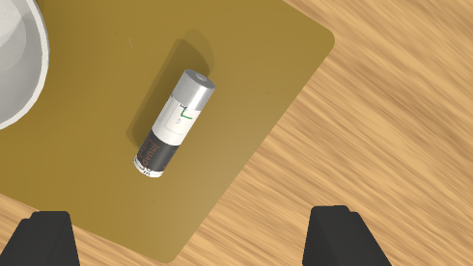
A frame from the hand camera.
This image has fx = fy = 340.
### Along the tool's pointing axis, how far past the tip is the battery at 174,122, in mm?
103 mm

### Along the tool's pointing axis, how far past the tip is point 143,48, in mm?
126 mm

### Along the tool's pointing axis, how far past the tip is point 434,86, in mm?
120 mm

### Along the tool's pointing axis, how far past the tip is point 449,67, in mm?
120 mm

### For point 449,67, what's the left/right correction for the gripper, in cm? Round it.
16 cm right

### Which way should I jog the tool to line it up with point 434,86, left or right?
right

